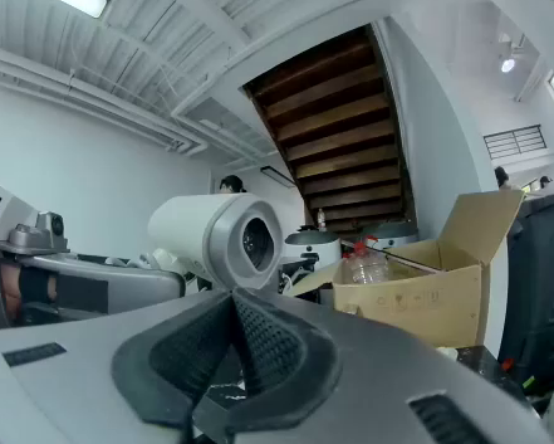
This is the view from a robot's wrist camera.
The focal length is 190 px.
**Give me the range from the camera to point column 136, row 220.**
Point column 136, row 220 sits about 180.4 centimeters away.

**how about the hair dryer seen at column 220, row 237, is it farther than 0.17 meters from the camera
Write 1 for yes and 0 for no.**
0

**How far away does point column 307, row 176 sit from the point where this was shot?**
228.8 centimeters, roughly.

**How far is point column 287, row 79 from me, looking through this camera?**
The depth is 144.2 centimeters.

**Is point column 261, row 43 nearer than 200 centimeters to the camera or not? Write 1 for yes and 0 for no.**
1

